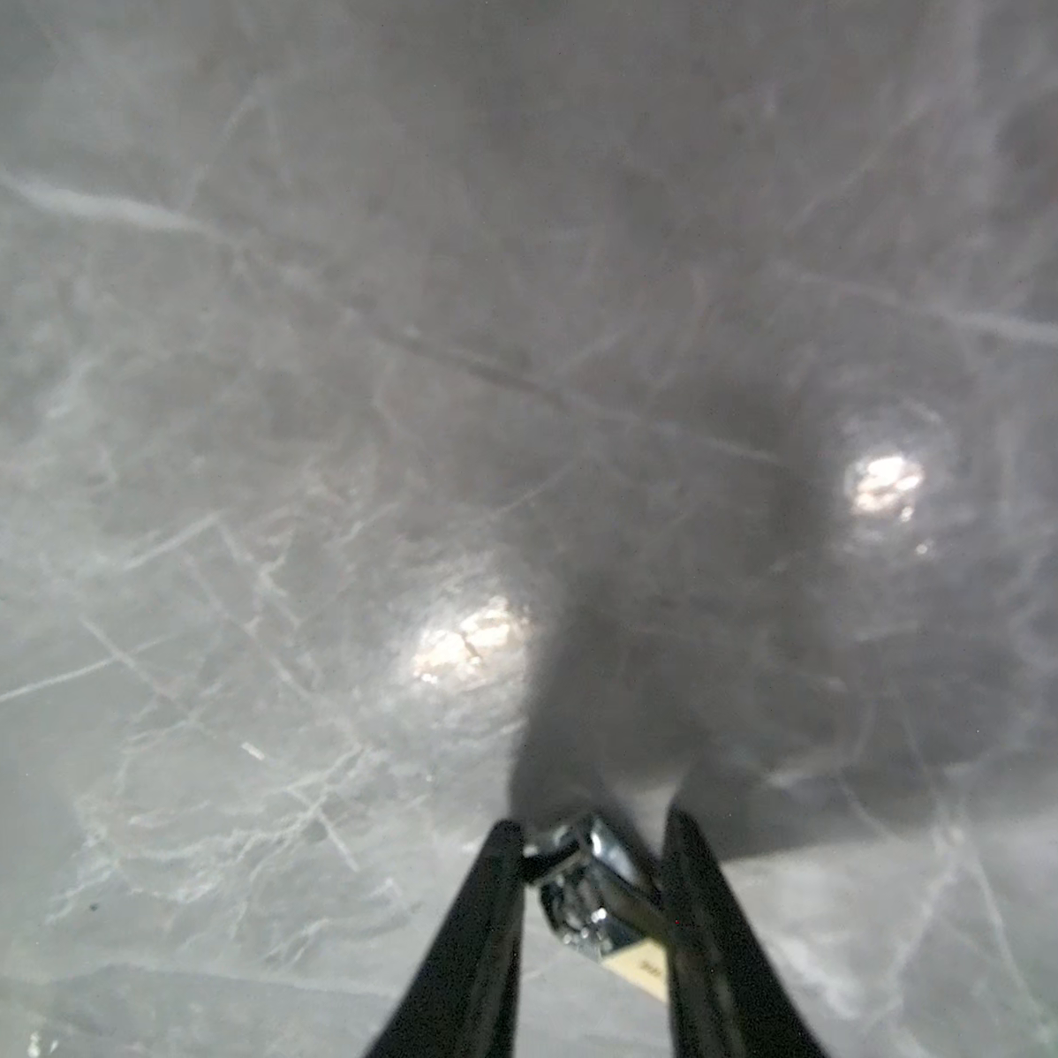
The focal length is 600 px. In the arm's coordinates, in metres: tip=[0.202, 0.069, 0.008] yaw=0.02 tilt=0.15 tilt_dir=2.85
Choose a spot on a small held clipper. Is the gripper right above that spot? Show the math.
Small held clipper: pixel (586, 888)
Going straight down, the gripper lands at: (567, 855)
Offset right in the image ≈ 0.004 m
Offset up in the image ≈ -0.004 m
Image right, in the arm's axes = (cos(yaw), sin(yaw)) = (cos(0.02), sin(0.02)) = (1.000, 0.020)
Image up, in the arm's axes = (-sin(yaw), cos(yaw)) = (-0.020, 1.000)
Move = offset right · image right + offset up · image up = 0.004 · (1.000, 0.020) + (-0.004) · (-0.020, 1.000) = (0.004, -0.004) m
Goal = tip + move = (0.202, 0.069) + (0.004, -0.004) = (0.206, 0.065) m
Length of the move = √(0.004² + (-0.004)²) = 0.006 m
Lined up (within 0.02 m)? 0.006 < 0.02, so yes
